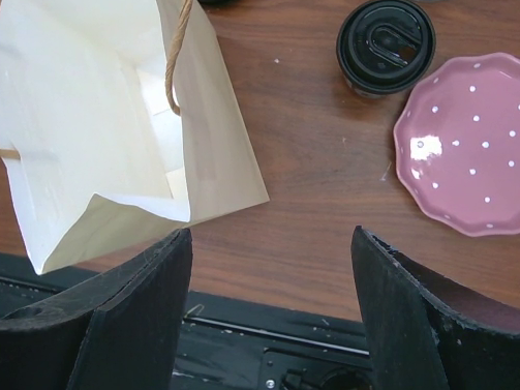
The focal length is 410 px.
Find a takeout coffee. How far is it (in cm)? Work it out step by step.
Pixel: (385, 47)
Opposite edges: (338, 59), (433, 33)
Apparent size = √((433 - 338)² + (59 - 33)²) = 98 px
True size ≈ 8.7 cm
Distance from the camera = focal length × true size / apparent size = 410 × 8.7 / 98 = 36.4 cm
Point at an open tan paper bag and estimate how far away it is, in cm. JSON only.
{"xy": [91, 106], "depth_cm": 34.5}
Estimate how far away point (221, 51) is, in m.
0.489
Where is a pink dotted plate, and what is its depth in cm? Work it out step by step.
Pixel: (493, 143)
Opposite edges: (481, 55), (496, 234)
Apparent size = √((496 - 481)² + (234 - 55)²) = 180 px
True size ≈ 19.5 cm
Distance from the camera = focal length × true size / apparent size = 410 × 19.5 / 180 = 44.4 cm
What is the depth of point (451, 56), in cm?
46.3
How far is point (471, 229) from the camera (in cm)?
44.0
